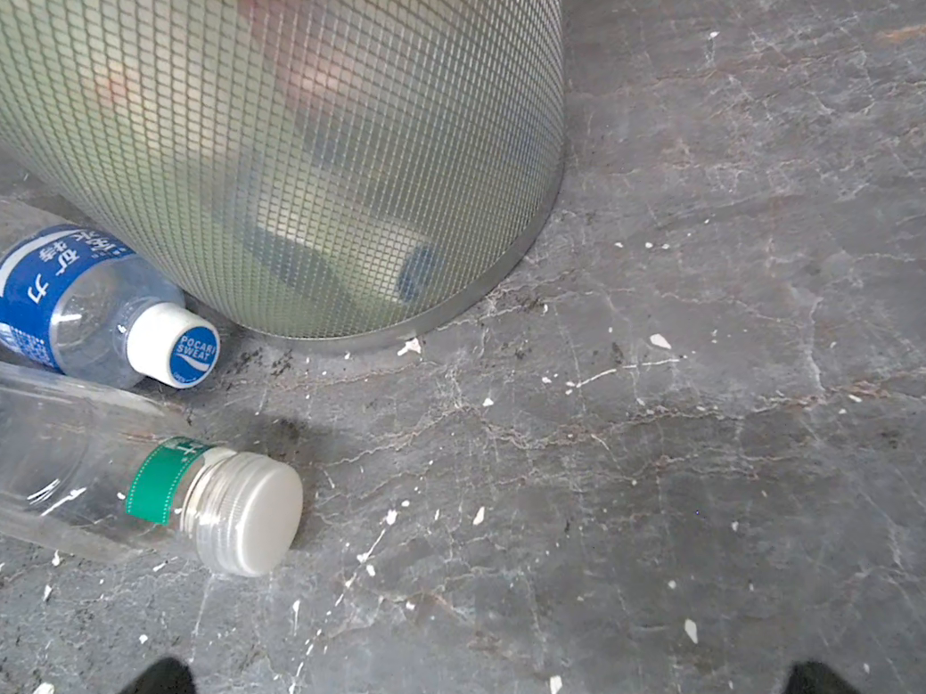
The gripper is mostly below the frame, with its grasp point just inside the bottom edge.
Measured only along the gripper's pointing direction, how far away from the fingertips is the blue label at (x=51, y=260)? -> 18.3 centimeters
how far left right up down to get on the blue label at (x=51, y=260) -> Left: 18.4 centimeters; up: 0.2 centimeters
